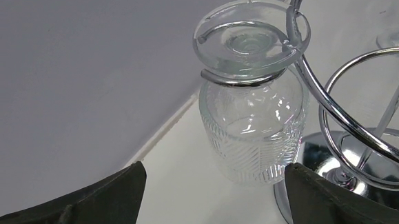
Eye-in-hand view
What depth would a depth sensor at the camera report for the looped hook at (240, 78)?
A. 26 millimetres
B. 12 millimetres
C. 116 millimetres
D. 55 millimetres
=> C
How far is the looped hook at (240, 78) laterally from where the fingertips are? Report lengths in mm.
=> 14 millimetres right
